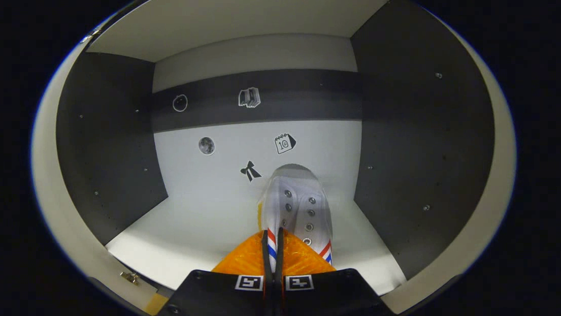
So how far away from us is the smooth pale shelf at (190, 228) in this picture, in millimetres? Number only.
257
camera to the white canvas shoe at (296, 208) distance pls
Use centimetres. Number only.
15.6
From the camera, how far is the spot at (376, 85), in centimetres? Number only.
21.0
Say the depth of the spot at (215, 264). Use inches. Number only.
6.9
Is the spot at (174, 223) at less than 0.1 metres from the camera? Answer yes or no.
no
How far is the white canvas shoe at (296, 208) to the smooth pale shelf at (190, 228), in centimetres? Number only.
23.9
